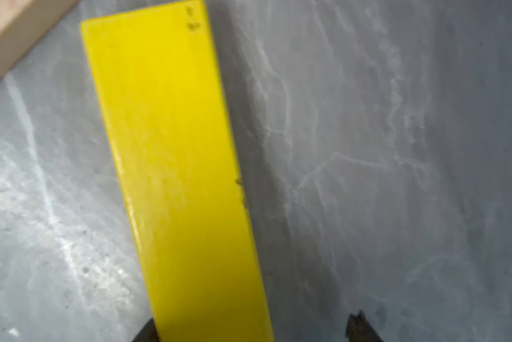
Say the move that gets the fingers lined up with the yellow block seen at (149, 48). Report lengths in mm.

27 mm to the left, 73 mm up

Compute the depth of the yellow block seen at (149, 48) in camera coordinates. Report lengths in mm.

Around 80 mm

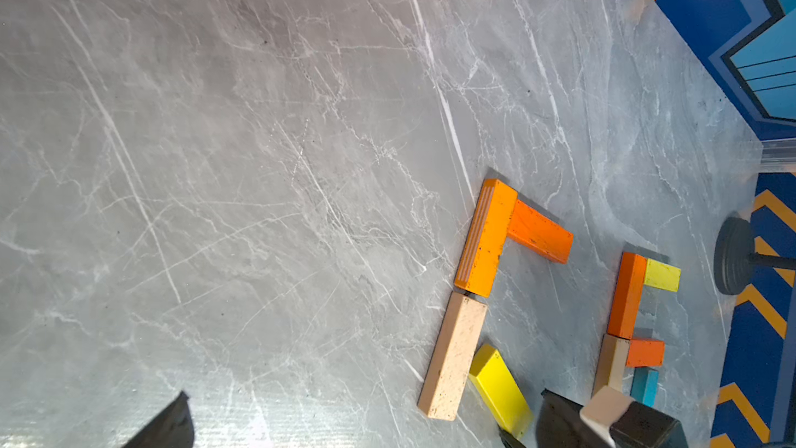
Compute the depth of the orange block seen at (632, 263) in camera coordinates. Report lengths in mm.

Around 413 mm

